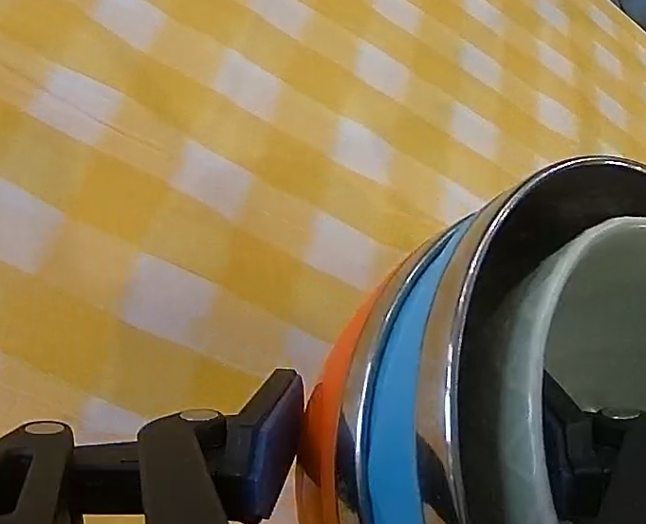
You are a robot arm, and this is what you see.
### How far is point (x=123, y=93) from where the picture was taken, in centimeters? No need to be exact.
Approx. 27 centimeters.

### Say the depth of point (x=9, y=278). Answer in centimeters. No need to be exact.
Approx. 22 centimeters.

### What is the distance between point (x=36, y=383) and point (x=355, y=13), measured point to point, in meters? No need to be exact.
Approx. 0.25 meters.

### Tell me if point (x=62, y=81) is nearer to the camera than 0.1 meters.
Nope.

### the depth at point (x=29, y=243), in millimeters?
Approx. 228 millimeters.

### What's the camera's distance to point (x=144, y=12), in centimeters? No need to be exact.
Approx. 29 centimeters.

